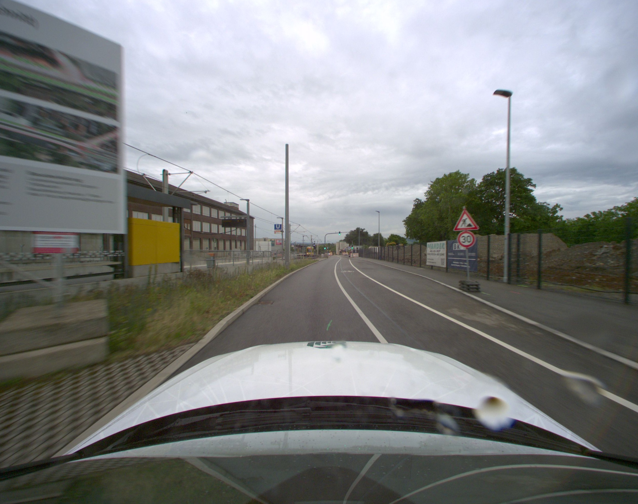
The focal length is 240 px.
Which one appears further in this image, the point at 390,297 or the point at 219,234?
the point at 219,234

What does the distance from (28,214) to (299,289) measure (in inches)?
299

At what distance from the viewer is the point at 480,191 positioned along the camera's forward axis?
5857 centimetres

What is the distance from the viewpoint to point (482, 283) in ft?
32.4

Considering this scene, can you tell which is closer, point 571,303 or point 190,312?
point 190,312

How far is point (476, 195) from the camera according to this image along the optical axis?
58.5 m

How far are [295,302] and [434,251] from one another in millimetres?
13690

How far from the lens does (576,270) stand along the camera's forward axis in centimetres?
1660

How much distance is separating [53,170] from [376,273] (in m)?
15.0

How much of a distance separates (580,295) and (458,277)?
5394 mm

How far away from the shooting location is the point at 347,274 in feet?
50.0

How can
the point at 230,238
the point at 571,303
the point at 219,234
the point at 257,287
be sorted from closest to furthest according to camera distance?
the point at 571,303, the point at 257,287, the point at 219,234, the point at 230,238

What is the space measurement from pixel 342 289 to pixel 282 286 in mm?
2979

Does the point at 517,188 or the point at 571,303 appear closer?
the point at 571,303

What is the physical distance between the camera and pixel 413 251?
22.3 meters

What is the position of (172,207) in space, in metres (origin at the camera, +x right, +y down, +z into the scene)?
(-6.30, -1.79, 9.96)

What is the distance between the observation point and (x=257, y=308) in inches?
264

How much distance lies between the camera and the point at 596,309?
17.4 ft

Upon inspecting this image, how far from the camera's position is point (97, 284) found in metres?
6.60

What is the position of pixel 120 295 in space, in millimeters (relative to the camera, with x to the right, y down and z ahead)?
(-4574, 1002, 5385)

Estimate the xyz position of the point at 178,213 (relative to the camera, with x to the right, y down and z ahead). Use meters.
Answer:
(-6.03, -1.51, 9.96)

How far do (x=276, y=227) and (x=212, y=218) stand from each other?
53.5 meters

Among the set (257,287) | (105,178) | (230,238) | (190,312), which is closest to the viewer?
(105,178)
